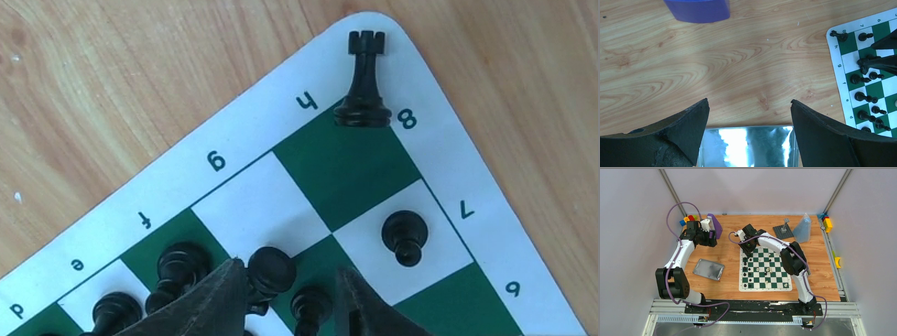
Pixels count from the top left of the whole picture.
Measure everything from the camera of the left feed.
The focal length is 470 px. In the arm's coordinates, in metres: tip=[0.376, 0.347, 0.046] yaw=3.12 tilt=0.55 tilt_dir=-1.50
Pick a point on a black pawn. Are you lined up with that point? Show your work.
Black pawn: pixel (307, 312)
Going straight down, the gripper lands at: (295, 241)
Error right in the picture ≈ 0.006 m
Error up in the picture ≈ -0.024 m
Picture right, in the arm's axes = (cos(yaw), sin(yaw)) = (cos(3.12), sin(3.12)) = (-1.000, 0.022)
Picture up, in the arm's axes = (-sin(yaw), cos(yaw)) = (-0.022, -1.000)
Move = error right · picture right + error up · picture up = 0.006 · (-1.000, 0.022) + (-0.024) · (-0.022, -1.000) = (-0.005, 0.024) m
Target = tip + move = (0.376, 0.347) + (-0.005, 0.024) = (0.371, 0.371) m
Distance to move = √((-0.005)² + 0.024²) = 0.025 m
Lined up (within 0.02 m)? 0.025 ≥ 0.02, so no
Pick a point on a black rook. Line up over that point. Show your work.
Black rook: pixel (361, 85)
Going straight down, the gripper lands at: (295, 241)
Error right in the picture ≈ 0.022 m
Error up in the picture ≈ 0.055 m
Picture right, in the arm's axes = (cos(yaw), sin(yaw)) = (cos(3.12), sin(3.12)) = (-1.000, 0.022)
Picture up, in the arm's axes = (-sin(yaw), cos(yaw)) = (-0.022, -1.000)
Move = error right · picture right + error up · picture up = 0.022 · (-1.000, 0.022) + 0.055 · (-0.022, -1.000) = (-0.023, -0.055) m
Target = tip + move = (0.376, 0.347) + (-0.023, -0.055) = (0.353, 0.292) m
Distance to move = √((-0.023)² + (-0.055)²) = 0.060 m
Lined up before the move (within 0.02 m)? 0.060 ≥ 0.02, so no
